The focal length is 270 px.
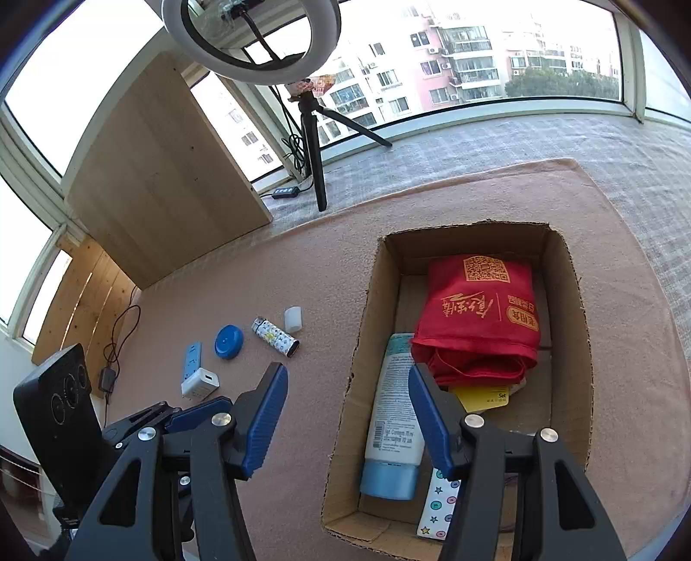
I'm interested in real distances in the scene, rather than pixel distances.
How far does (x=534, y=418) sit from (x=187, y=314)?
0.555 m

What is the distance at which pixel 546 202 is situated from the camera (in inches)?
9.91

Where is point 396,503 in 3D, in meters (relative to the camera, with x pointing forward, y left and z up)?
(0.174, -0.042, -0.173)

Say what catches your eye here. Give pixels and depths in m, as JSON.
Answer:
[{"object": "red bag", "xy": [480, 319], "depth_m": 0.174}, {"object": "cardboard box", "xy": [367, 345], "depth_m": 0.212}, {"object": "tube", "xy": [393, 414], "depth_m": 0.189}]

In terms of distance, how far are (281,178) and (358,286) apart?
0.368 m

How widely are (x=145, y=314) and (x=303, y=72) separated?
67.1cm

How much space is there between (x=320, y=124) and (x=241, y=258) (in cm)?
31.6

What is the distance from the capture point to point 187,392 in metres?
0.303

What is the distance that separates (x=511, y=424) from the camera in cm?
17.0

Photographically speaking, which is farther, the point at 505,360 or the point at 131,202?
the point at 131,202

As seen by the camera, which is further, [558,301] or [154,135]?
[154,135]

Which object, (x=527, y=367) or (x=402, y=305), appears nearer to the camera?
(x=527, y=367)

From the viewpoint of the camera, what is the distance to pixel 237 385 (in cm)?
31.5

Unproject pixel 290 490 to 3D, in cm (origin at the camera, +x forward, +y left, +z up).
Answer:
(21.8, 5.8, -19.6)

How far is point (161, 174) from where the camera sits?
15.16 inches

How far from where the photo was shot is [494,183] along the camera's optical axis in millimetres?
300

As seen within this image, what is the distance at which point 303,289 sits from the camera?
0.347 meters

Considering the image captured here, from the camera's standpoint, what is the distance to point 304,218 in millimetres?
433
